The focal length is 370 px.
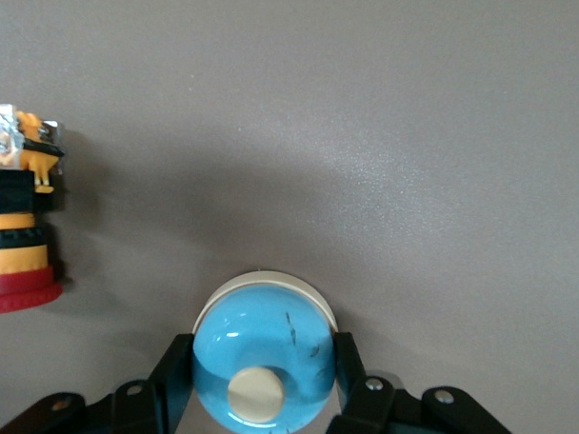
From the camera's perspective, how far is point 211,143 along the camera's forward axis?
0.522ft

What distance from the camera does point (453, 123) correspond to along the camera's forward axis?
161mm

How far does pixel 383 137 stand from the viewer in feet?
0.527

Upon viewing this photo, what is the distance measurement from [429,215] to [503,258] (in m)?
0.040

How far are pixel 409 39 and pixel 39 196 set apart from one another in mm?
167

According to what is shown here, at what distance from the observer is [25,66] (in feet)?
0.506

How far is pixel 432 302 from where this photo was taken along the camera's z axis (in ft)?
0.550

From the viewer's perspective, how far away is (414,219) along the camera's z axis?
16.4 cm

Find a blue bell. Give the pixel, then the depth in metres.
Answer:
[263, 365], 0.126 metres

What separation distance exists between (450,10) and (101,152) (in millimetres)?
162

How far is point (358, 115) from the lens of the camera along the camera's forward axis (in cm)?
16.0

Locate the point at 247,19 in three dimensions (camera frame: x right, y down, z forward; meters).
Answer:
(-0.018, -0.084, 0.155)

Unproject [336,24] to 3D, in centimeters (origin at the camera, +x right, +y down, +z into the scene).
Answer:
(2.0, -8.2, 15.6)

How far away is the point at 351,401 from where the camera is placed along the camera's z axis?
0.347 ft

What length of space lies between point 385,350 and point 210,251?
3.60 inches
